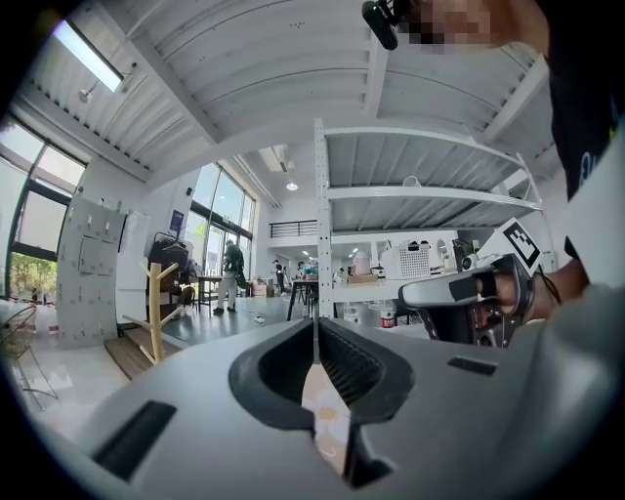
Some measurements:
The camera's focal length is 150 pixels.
Of the point at (393, 212) and the point at (195, 224), the one in front from the camera's view is the point at (393, 212).
Comparing the point at (354, 312) and the point at (331, 200), the more distant object is the point at (354, 312).
Depth-wise, of the point at (434, 287) and the point at (317, 145), the nearer is the point at (434, 287).
In the real scene, the point at (317, 145) and the point at (195, 224) are separated by 438.4 cm, point to point.
The distance from the camera to the point at (256, 145) is 158.3 cm.
The distance from the point at (331, 200) to the point at (434, 287) is 57.2 cm.
